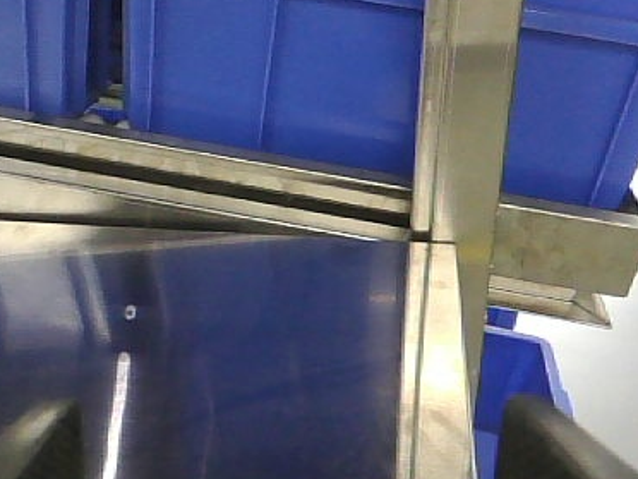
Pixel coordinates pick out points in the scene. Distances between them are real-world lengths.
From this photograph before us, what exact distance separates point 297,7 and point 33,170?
259 millimetres

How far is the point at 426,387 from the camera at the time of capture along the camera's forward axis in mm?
522

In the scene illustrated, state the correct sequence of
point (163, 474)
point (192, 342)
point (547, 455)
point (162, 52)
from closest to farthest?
point (547, 455) → point (163, 474) → point (192, 342) → point (162, 52)

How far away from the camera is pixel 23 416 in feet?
1.595

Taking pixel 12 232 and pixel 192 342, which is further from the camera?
pixel 12 232

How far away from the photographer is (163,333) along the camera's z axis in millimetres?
565

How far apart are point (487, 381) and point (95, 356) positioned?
41.00 inches

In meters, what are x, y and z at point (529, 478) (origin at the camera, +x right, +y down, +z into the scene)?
(0.025, 0.029, 0.103)

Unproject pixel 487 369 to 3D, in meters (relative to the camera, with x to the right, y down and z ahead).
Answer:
(0.290, 0.224, 1.463)

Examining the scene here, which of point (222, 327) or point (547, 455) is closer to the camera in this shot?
point (547, 455)

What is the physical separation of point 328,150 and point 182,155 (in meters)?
0.130

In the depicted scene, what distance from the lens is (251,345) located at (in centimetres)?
55.5

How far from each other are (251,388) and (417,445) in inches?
4.22

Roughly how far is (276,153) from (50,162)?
198 mm

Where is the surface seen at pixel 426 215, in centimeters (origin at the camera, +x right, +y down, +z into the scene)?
(8.5, -1.9, 67.3)

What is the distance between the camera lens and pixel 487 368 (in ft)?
4.793

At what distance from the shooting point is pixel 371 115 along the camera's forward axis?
28.95 inches

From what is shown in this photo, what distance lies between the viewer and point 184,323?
22.68 inches

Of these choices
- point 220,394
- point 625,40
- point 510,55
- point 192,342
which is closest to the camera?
point 220,394

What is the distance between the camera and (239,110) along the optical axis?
74.4 cm

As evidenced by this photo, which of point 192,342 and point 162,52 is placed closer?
point 192,342

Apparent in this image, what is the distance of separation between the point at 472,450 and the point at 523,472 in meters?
0.386

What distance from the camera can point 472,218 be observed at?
2.186 feet
